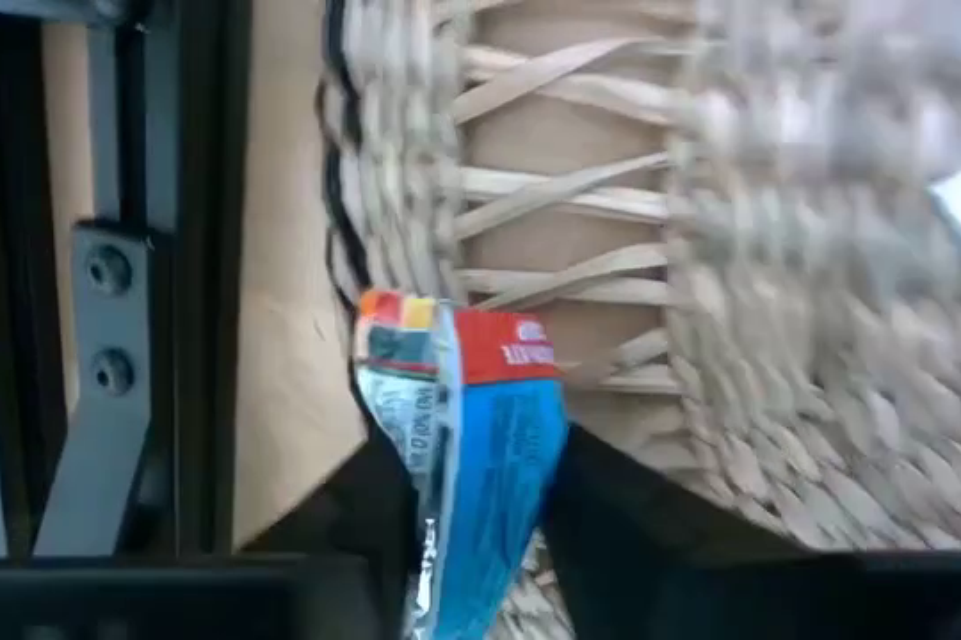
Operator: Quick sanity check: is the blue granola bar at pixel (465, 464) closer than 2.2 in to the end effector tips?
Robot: Yep.
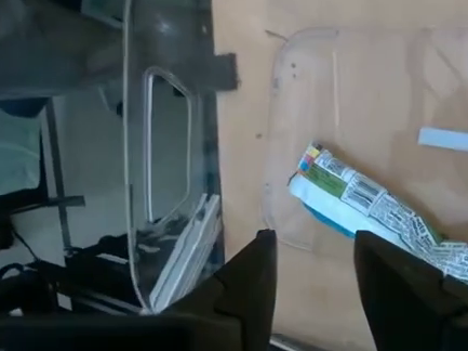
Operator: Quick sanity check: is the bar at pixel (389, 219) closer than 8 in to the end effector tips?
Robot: Yep.
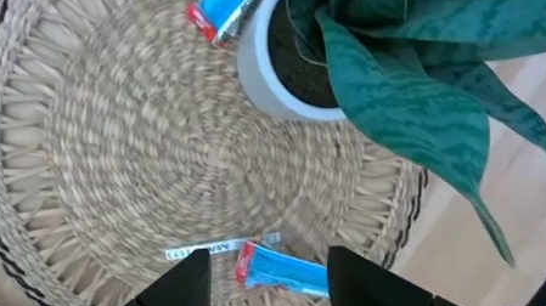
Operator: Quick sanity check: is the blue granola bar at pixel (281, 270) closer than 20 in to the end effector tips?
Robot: Yep.
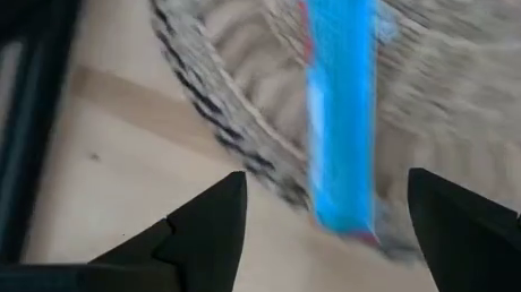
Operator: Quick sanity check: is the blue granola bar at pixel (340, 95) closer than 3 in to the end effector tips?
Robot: Yep.
